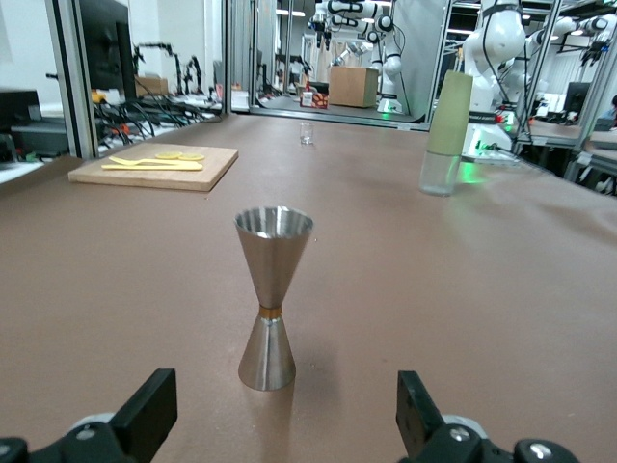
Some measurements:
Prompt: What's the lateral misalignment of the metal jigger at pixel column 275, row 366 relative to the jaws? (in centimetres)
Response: 1.5 centimetres left.

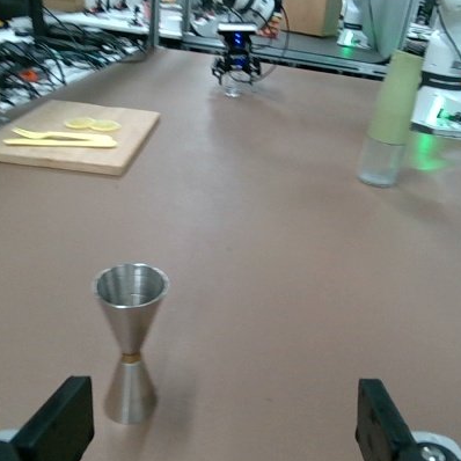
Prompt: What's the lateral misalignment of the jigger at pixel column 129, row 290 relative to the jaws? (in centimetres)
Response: 7.9 centimetres left.

